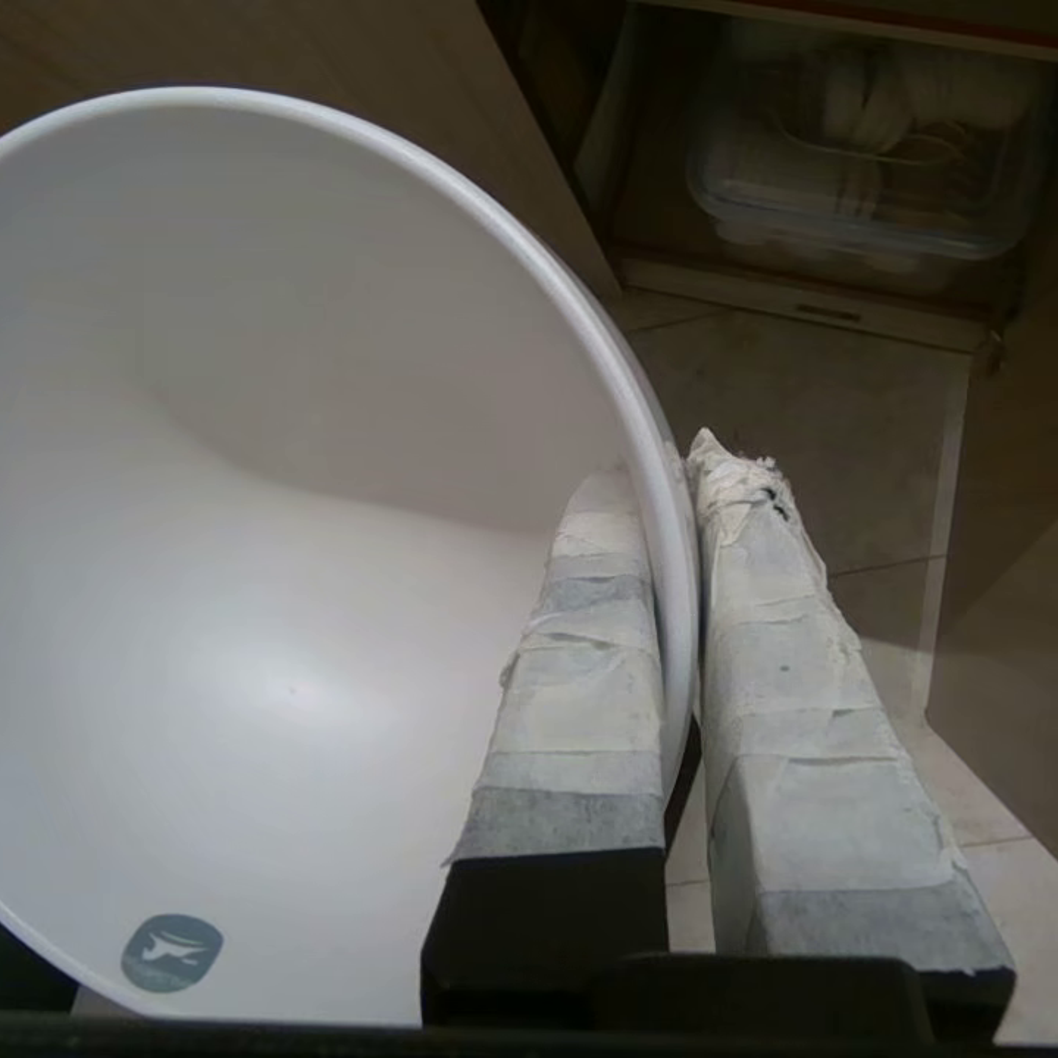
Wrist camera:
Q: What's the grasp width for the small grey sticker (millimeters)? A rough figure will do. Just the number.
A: 12
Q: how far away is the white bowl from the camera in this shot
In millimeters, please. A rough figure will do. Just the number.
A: 168
